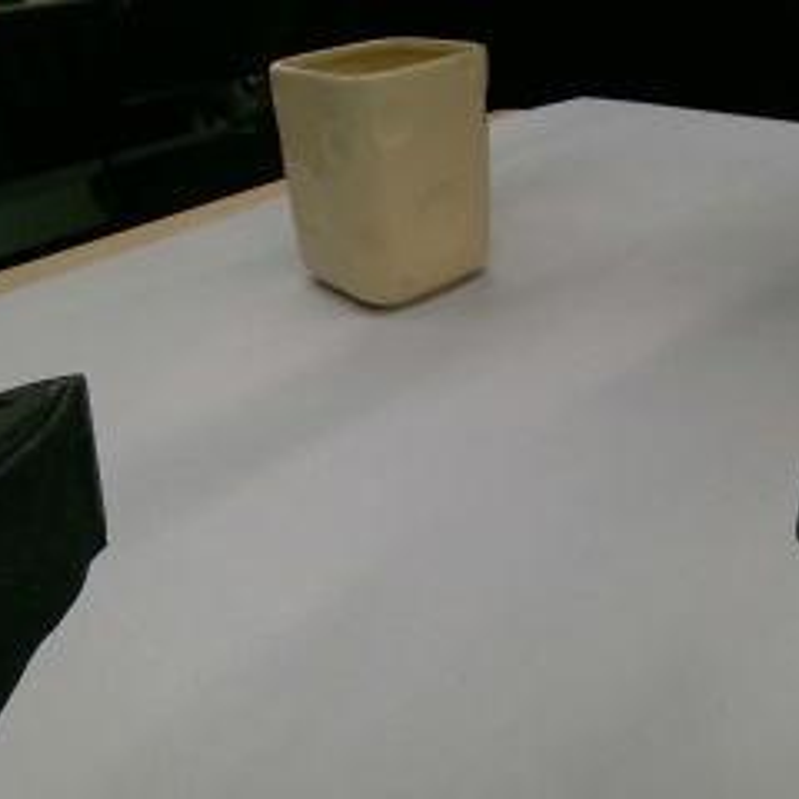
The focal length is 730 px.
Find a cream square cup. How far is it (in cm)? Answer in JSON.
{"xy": [381, 98], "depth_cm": 30.2}
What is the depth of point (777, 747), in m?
0.165
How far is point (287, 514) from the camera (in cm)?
24.5
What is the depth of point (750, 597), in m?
0.200
